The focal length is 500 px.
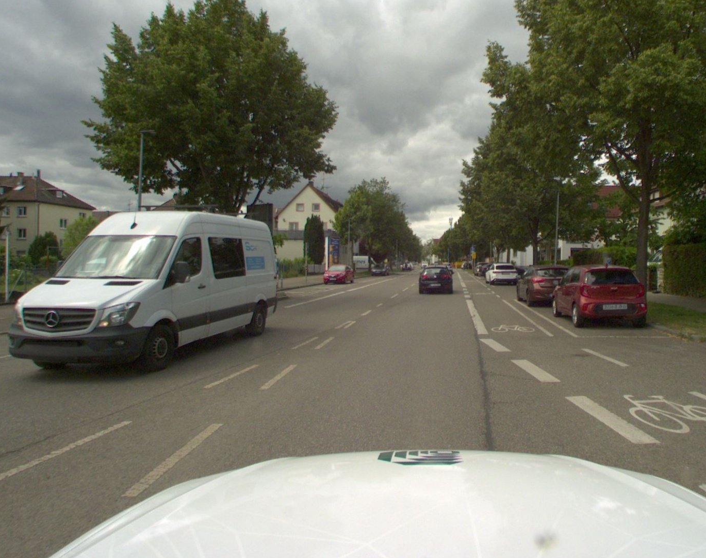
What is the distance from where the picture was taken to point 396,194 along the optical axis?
6502cm

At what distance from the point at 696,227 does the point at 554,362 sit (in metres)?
16.2

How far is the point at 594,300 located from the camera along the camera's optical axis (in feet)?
35.9

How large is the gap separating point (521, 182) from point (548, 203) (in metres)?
3.29

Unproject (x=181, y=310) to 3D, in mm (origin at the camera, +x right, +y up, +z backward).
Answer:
(-2698, -480, -8508)

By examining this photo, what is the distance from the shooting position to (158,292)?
805cm

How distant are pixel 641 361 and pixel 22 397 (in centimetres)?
844

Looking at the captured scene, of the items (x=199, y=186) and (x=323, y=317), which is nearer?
(x=323, y=317)

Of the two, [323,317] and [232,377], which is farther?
[323,317]

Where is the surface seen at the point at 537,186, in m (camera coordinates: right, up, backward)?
(12.01, 5.85, -30.80)

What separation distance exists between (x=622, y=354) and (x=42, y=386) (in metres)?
8.55

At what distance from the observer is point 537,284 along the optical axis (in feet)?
54.5

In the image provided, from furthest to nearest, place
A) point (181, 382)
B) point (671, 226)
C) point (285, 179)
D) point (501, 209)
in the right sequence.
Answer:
point (501, 209)
point (285, 179)
point (671, 226)
point (181, 382)

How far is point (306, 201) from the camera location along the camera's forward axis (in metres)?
64.7

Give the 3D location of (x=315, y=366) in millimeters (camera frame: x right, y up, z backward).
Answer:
(-511, -1312, -7793)

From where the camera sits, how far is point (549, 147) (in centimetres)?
1316

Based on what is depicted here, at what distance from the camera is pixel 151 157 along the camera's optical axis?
1945 cm

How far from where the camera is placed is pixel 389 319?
45.3ft

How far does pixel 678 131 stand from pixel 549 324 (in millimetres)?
5580

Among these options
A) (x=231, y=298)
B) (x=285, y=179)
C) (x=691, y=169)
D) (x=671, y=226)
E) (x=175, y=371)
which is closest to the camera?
(x=175, y=371)

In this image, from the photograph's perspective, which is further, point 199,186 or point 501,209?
point 501,209

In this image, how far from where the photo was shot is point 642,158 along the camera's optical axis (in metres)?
14.5

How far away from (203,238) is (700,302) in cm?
1564
